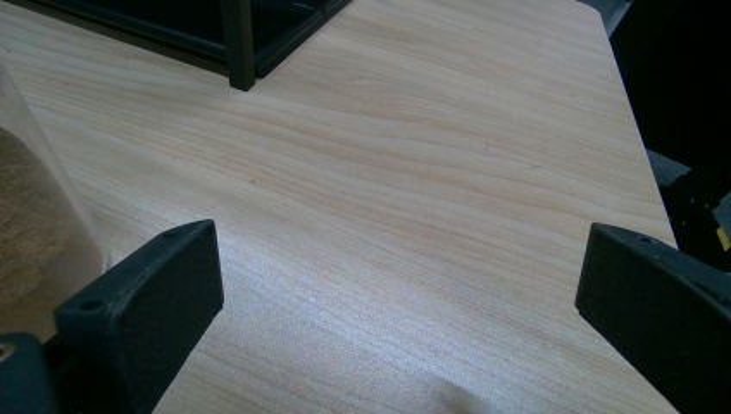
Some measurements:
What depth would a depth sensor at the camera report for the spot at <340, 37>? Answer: 35.0 centimeters
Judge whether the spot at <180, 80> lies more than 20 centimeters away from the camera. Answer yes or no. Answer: yes
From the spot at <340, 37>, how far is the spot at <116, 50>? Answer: 18.3 centimeters
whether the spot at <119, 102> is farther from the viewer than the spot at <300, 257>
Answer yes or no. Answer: yes
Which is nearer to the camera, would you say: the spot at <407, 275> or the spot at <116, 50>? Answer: the spot at <407, 275>
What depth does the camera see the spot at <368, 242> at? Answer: 19.8 centimeters
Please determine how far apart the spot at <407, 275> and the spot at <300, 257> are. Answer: 5.4 centimeters
